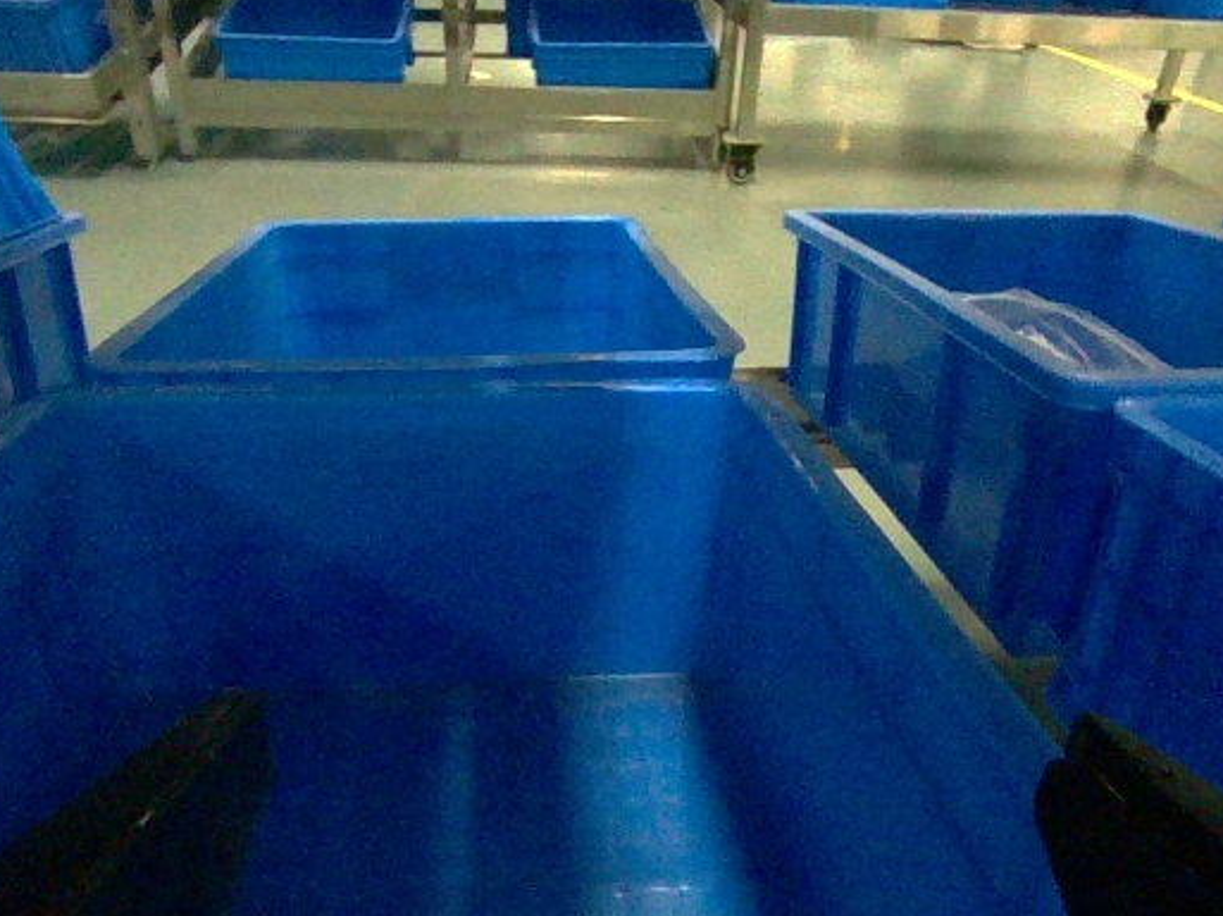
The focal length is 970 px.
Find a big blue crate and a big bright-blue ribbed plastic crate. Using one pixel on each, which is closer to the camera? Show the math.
Big blue crate: at (396, 332), depth ≈ 87.2 cm
Big bright-blue ribbed plastic crate: at (1207, 638), depth ≈ 38.2 cm
Compare the depths: 38.2 < 87.2
Closer to the camera: big bright-blue ribbed plastic crate
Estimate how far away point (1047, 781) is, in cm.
10.5
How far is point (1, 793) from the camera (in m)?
0.363
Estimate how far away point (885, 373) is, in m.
0.699
